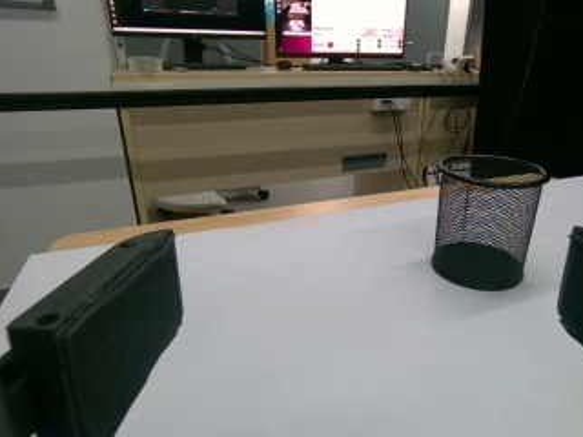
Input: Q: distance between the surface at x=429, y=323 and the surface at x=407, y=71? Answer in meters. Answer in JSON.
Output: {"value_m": 1.55}
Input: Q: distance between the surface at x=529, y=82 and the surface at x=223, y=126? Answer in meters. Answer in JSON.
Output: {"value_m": 1.10}
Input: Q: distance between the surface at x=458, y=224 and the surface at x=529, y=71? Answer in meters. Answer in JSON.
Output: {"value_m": 1.32}
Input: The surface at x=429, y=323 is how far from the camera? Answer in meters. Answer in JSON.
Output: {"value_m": 0.29}
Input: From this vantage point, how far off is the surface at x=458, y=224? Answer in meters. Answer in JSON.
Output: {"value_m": 0.32}
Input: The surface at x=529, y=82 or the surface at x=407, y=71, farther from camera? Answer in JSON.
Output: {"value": "surface at x=407, y=71"}
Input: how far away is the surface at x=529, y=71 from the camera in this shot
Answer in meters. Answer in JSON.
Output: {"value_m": 1.31}
